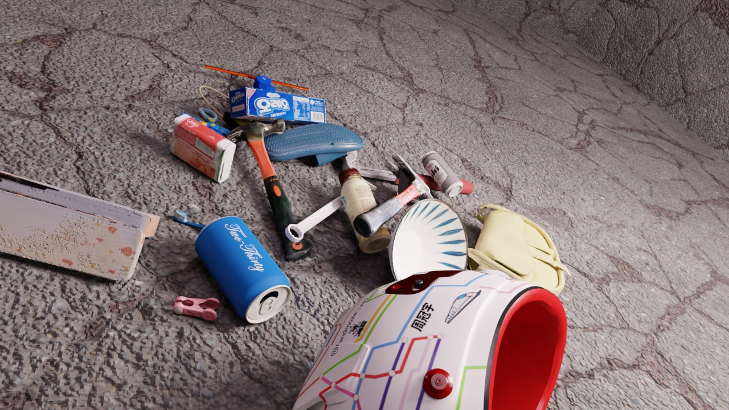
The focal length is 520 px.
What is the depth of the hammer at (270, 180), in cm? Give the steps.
Edges: (246, 122), (310, 253)
True size across the line of sight ≈ 25.7 cm
Size in pixels = √((310 - 246)² + (253 - 122)²) = 146 px
Distance = focal length · true size / size in pixels = 520 · 25.7 / 146 = 91.5 cm
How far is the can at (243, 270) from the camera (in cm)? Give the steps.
Edges: (212, 221), (275, 315)
True size across the line of sight ≈ 15.6 cm
Size in pixels = √((275 - 212)² + (315 - 221)²) = 113 px
Distance = focal length · true size / size in pixels = 520 · 15.6 / 113 = 71.8 cm
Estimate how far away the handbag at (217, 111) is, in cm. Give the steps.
Edges: (201, 85), (241, 125)
True size across the line of sight ≈ 11.9 cm
Size in pixels = √((241 - 201)² + (125 - 85)²) = 57 px
Distance = focal length · true size / size in pixels = 520 · 11.9 / 57 = 108.6 cm
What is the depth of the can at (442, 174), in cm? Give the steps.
Edges: (425, 154), (458, 194)
True size across the line of sight ≈ 11.1 cm
Size in pixels = √((458 - 425)² + (194 - 154)²) = 52 px
Distance = focal length · true size / size in pixels = 520 · 11.1 / 52 = 111.0 cm
